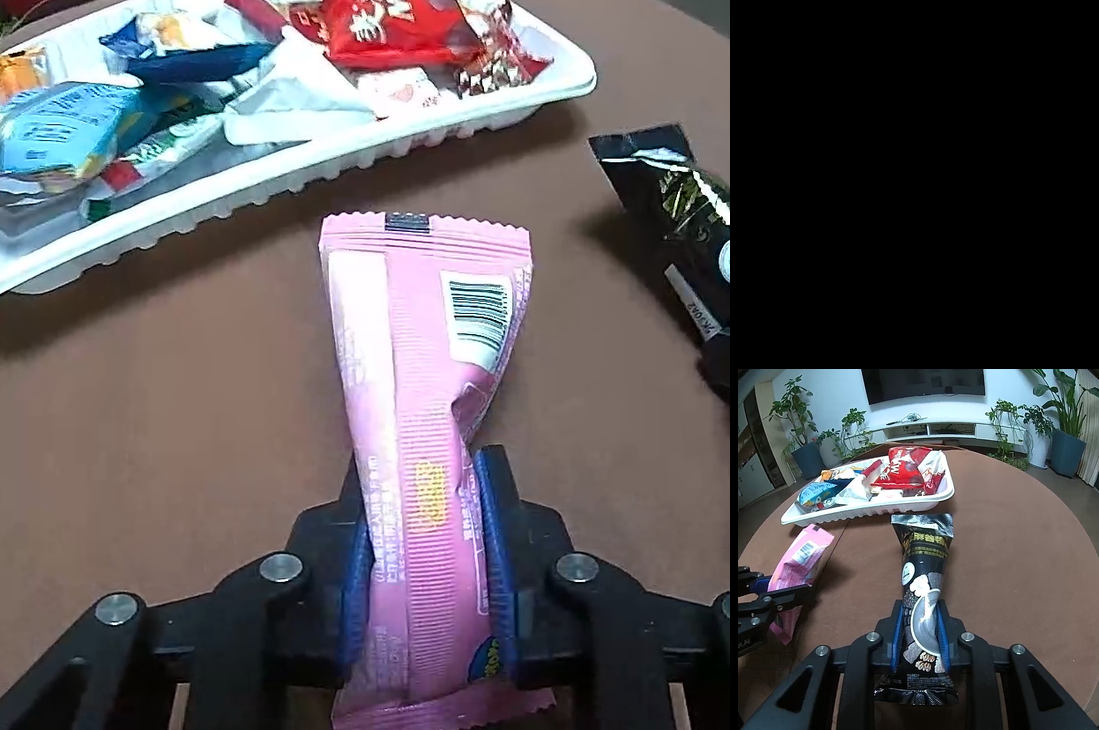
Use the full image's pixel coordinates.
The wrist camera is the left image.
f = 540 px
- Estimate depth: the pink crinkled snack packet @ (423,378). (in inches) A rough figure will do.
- 4 in
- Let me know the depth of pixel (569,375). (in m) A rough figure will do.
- 0.16 m
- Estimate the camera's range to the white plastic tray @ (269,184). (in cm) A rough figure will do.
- 17 cm
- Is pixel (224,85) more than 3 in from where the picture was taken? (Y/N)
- Y
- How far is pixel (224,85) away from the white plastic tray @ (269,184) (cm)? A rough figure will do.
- 5 cm
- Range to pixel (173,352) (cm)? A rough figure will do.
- 16 cm
